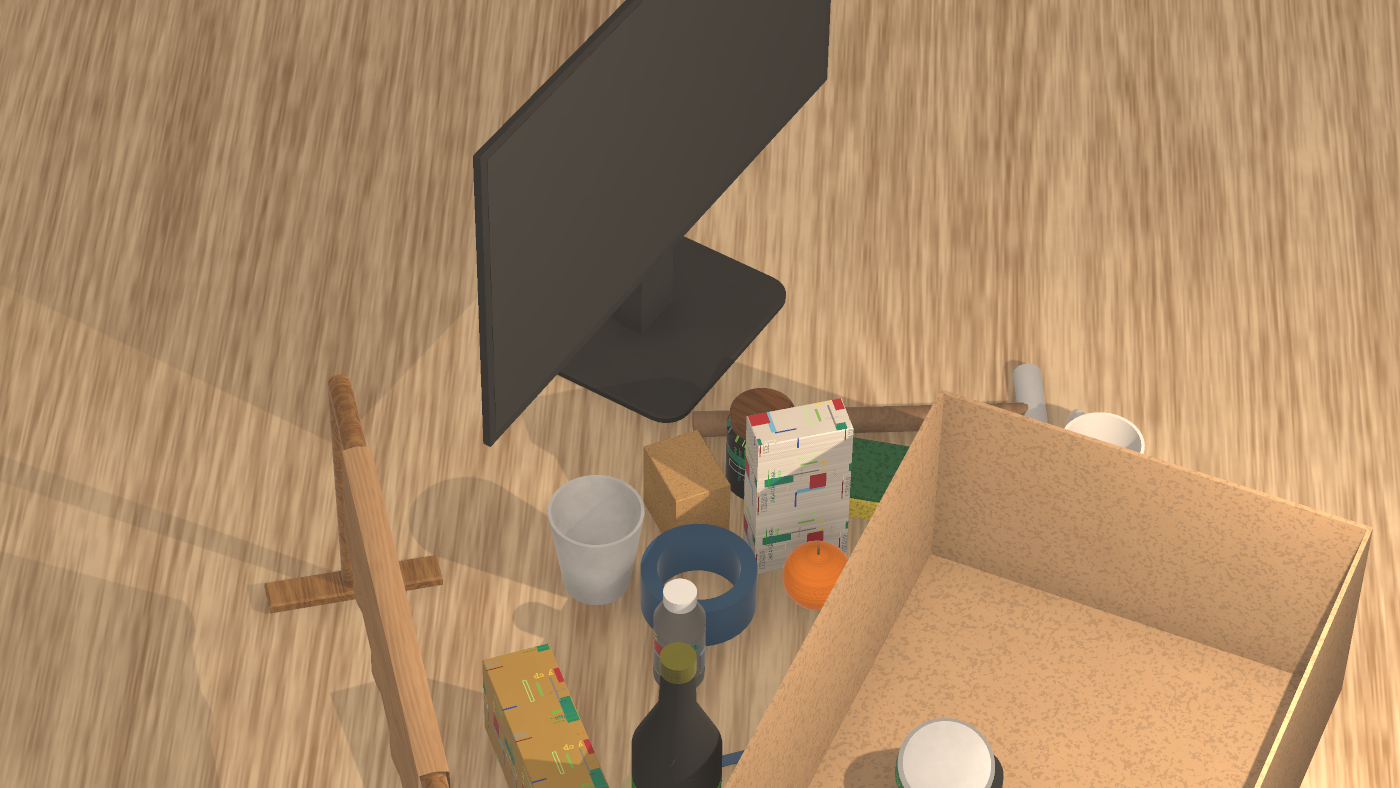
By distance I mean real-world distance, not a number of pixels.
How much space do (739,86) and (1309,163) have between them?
2.086 ft

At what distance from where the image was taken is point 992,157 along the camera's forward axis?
14.140 feet

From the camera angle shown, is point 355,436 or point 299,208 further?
point 299,208

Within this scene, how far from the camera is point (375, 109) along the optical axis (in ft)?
14.261

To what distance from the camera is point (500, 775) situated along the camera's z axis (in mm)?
3765

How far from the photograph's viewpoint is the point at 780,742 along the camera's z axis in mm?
3602

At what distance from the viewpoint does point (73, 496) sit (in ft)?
13.067

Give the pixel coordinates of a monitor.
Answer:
[630, 203]

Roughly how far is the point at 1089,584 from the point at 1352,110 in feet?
2.422

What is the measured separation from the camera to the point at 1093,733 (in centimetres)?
380.2

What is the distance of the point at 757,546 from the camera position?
12.789ft

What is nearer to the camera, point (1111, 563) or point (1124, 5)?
point (1111, 563)

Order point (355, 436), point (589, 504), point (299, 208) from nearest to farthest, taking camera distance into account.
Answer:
1. point (355, 436)
2. point (589, 504)
3. point (299, 208)

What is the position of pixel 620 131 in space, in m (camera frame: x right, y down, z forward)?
(-0.072, -0.237, 3.856)

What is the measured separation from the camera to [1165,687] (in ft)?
12.594

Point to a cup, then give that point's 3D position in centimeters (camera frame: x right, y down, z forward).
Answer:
(596, 536), at (-9.5, 13.1, 392.3)

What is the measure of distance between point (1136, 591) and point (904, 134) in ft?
2.204

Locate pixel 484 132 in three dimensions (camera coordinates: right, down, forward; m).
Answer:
(-0.218, -0.265, 4.326)

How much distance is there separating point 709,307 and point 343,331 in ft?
1.166
